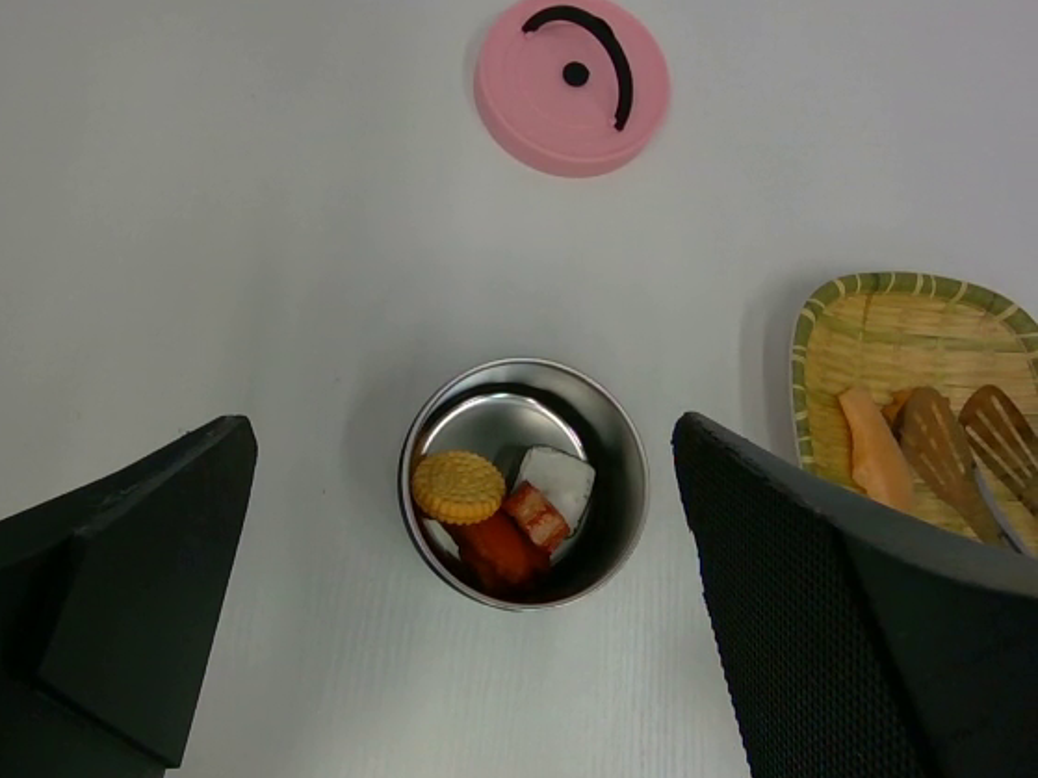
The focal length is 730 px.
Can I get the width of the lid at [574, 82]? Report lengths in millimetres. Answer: 119
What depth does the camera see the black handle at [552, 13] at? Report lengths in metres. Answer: 0.450
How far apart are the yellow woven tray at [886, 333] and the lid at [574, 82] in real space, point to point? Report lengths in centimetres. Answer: 24.3
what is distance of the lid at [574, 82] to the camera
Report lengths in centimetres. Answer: 44.8
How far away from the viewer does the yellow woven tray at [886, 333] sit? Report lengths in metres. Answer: 0.434
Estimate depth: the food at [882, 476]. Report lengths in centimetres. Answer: 40.3
